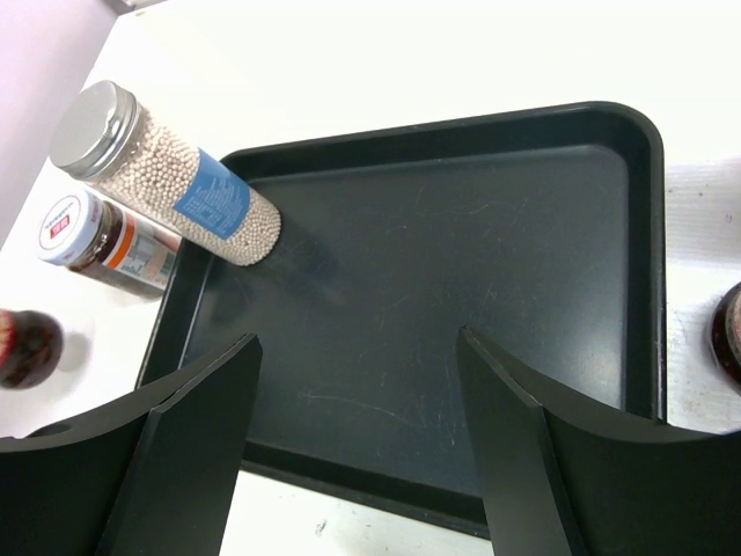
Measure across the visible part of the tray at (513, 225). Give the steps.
True size: about 24.1 cm
Edge pixels: (399, 129), (404, 515)
Apparent size = sqrt((404 - 399)^2 + (515 - 129)^2) = 386 px
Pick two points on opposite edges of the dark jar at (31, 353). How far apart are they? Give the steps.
True size: about 6.1 cm
Edge pixels: (31, 311), (31, 387)
Apparent size = 387 - 311 = 76 px
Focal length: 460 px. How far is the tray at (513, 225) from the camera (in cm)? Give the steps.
Distance = focal length * true size / apparent size = 460 * 24.1 / 386 = 28.7 cm
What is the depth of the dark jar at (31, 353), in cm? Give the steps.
Distance = focal length * true size / apparent size = 460 * 6.1 / 76 = 36.9 cm
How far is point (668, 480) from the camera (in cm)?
4.8
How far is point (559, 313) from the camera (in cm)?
25.3
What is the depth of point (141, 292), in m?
0.389
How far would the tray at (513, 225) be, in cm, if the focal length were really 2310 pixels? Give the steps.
Distance = focal length * true size / apparent size = 2310 * 24.1 / 386 = 144.2 cm
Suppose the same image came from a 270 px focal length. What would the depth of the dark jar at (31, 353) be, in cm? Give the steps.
Distance = focal length * true size / apparent size = 270 * 6.1 / 76 = 21.7 cm
